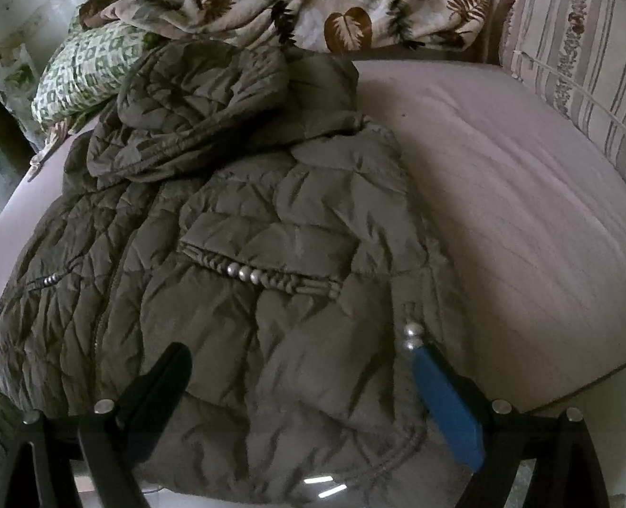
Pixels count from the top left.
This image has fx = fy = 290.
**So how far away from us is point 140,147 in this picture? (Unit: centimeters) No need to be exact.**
26 centimeters

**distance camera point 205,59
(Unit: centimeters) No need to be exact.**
31 centimeters

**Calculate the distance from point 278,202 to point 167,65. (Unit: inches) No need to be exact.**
10 inches

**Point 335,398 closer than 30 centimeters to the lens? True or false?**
true

